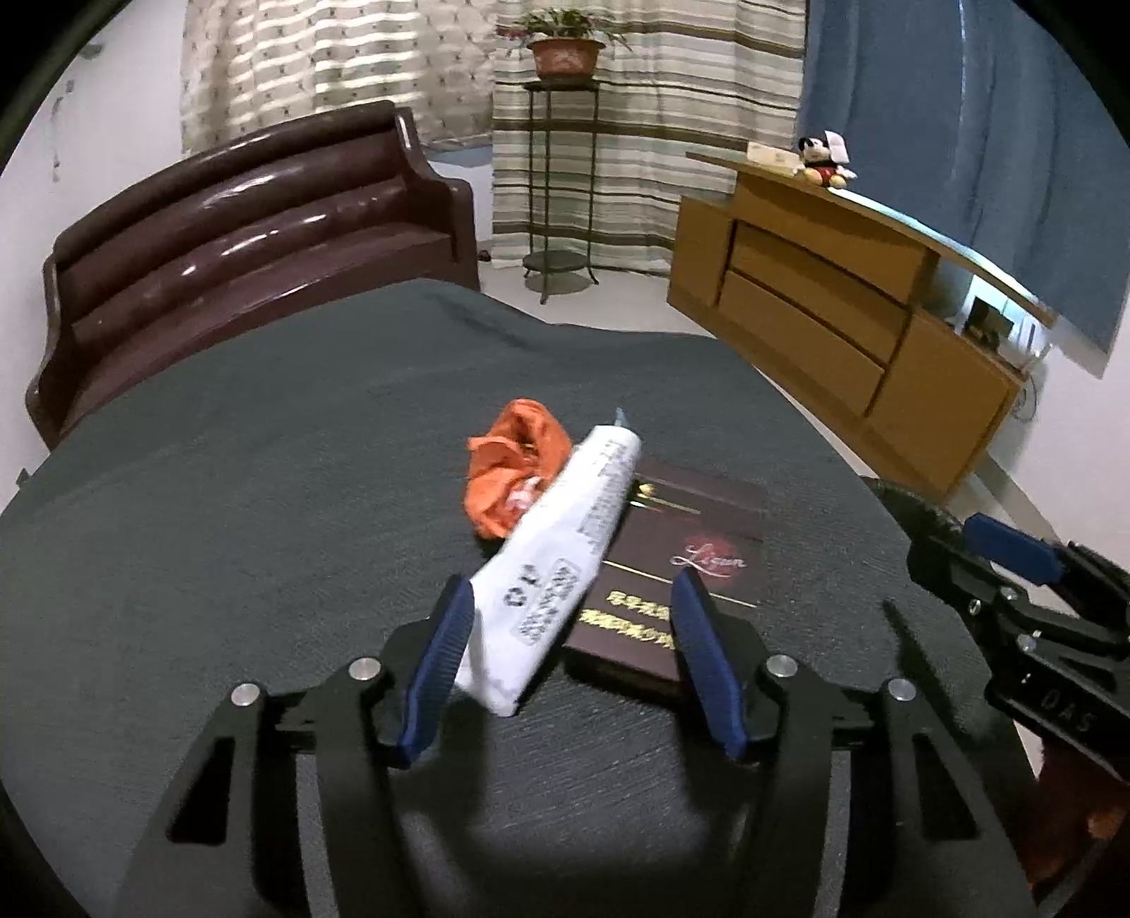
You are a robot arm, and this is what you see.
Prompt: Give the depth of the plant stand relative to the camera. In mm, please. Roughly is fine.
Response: about 1603 mm

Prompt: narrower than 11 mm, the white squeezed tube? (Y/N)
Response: N

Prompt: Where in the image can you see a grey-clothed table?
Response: [248, 509]

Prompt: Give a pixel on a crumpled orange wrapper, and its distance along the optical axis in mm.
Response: [513, 467], 144 mm

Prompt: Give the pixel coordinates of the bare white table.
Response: I'd need a view that shows the bare white table, and this one doesn't.

